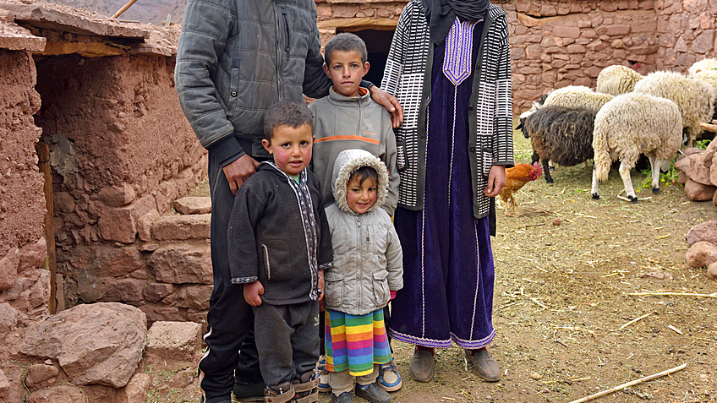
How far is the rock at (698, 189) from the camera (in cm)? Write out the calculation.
Edge pixels: (684, 186), (713, 196)
Real size ~ 33.5 cm
Apparent size = sqrt((713 - 684)**2 + (196 - 186)**2) = 31 px
Focal length ~ 540 px
Distance from the camera = focal length * real size / apparent size = 540 * 33.5 / 31 = 583.5 cm
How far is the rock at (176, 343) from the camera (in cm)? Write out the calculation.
Edge pixels: (147, 340), (200, 340)
Real size ~ 28.8 cm
Apparent size = 200 - 147 = 53 px
Distance from the camera = focal length * real size / apparent size = 540 * 28.8 / 53 = 293.4 cm
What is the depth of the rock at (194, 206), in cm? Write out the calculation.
Edge pixels: (172, 205), (211, 205)
Real size ~ 31.7 cm
Apparent size = 211 - 172 = 39 px
Distance from the camera = focal length * real size / apparent size = 540 * 31.7 / 39 = 438.9 cm
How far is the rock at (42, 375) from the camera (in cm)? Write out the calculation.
Edge pixels: (26, 374), (59, 374)
Real size ~ 15.4 cm
Apparent size = 59 - 26 = 33 px
Distance from the camera = focal length * real size / apparent size = 540 * 15.4 / 33 = 252.0 cm
